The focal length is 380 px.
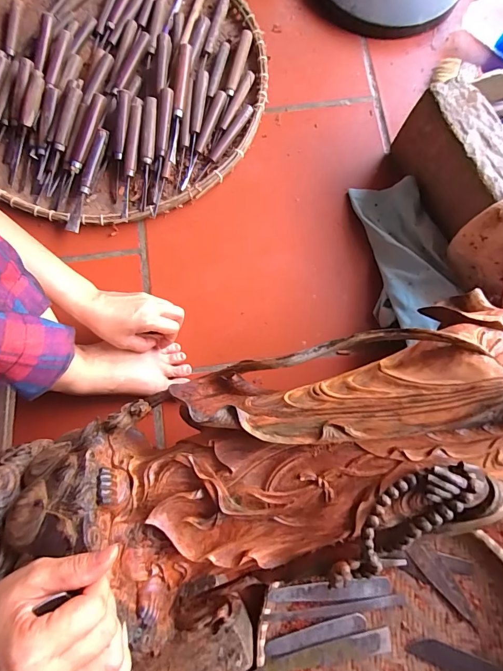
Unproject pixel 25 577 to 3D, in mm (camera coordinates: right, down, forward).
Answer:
(-155, 165, 264)

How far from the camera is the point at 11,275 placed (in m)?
0.234

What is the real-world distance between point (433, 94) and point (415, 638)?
68.4cm

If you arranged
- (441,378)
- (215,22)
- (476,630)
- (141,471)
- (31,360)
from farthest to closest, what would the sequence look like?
(215,22), (476,630), (141,471), (441,378), (31,360)

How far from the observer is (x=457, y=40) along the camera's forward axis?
64.4 cm

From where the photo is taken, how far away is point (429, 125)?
1.650 feet

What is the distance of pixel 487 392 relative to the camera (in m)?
0.299

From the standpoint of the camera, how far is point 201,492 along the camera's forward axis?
339 millimetres

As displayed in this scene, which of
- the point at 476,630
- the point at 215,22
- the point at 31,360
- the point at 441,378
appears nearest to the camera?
the point at 31,360

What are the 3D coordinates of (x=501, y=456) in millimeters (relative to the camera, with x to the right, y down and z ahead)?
(200, 96, 327)

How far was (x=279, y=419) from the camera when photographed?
0.339 meters

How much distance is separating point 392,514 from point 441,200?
0.420 metres

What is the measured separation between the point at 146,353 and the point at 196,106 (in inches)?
15.94

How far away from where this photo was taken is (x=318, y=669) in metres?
0.507

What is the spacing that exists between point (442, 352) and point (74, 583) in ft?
1.068

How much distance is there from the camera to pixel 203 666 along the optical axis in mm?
438

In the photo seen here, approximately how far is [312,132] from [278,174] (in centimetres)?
9.6

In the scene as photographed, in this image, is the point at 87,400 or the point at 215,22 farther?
the point at 215,22

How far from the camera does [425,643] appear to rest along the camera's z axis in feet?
1.698

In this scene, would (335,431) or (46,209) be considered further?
(46,209)

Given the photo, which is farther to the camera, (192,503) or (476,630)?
(476,630)

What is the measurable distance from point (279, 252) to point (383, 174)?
214 mm

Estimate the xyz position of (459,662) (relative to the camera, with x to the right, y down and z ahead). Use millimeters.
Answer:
(252, 396, 513)
